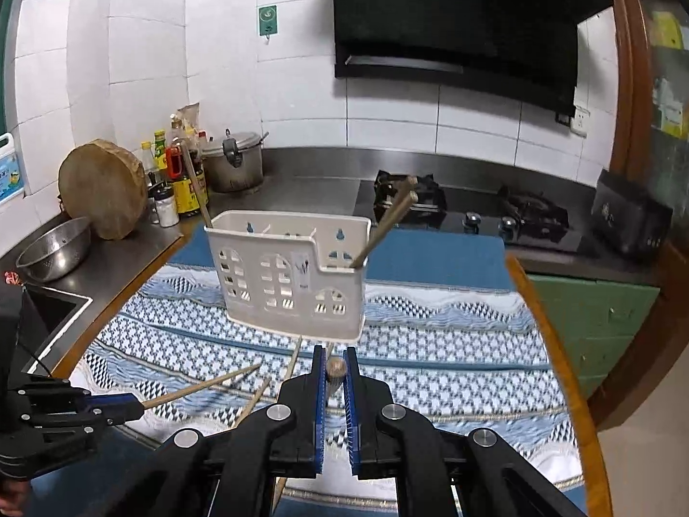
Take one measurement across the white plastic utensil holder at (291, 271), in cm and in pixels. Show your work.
True size ≈ 16.0 cm
Edge pixels: (278, 334), (292, 211)
Size in the image = √((292 - 278)² + (334 - 211)²) = 124 px
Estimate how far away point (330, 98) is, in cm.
92.4
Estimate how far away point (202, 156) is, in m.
0.873
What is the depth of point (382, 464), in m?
0.064
